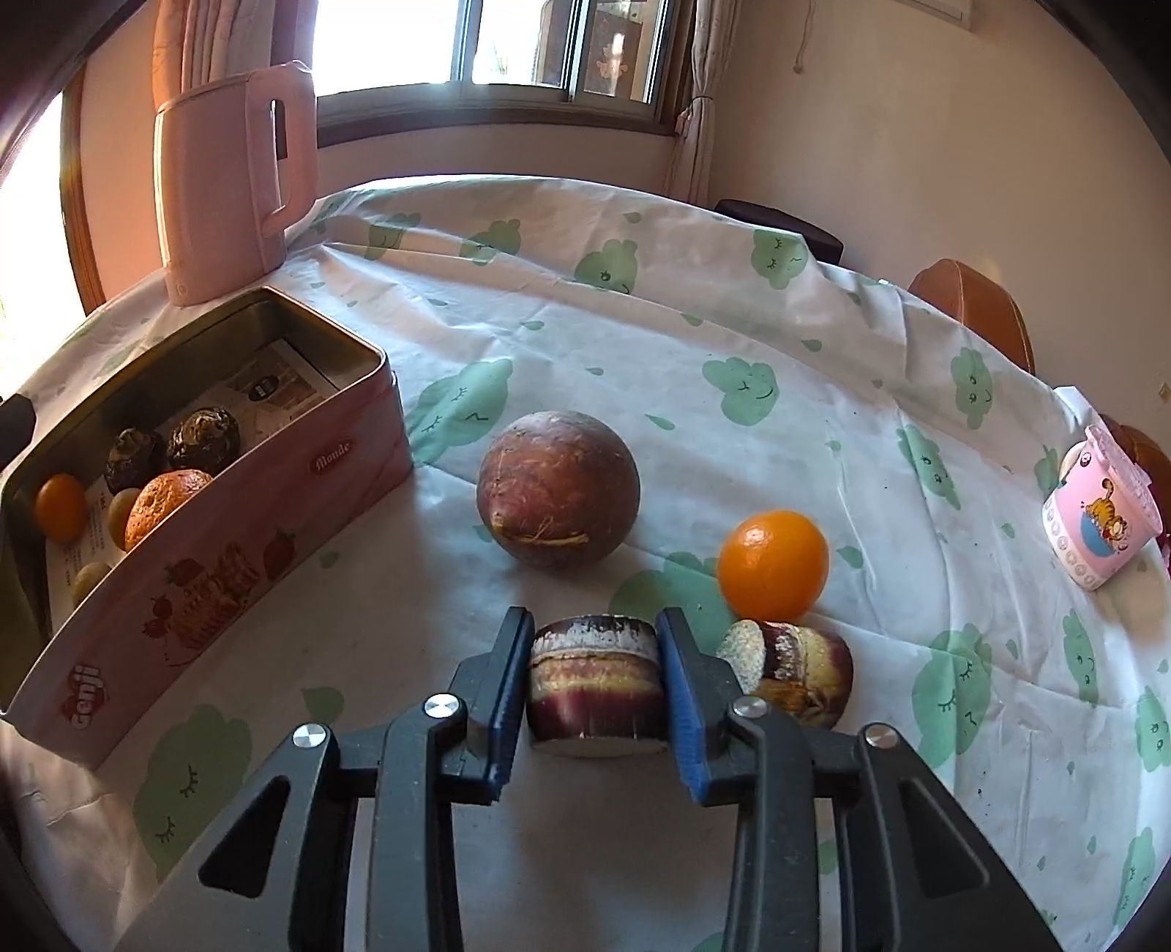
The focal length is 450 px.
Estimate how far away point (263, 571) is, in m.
0.116
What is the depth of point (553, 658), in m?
0.096
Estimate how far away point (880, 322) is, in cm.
24.6
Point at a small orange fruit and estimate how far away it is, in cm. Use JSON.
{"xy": [774, 560], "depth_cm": 12.2}
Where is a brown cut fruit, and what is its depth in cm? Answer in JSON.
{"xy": [558, 491], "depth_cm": 11.4}
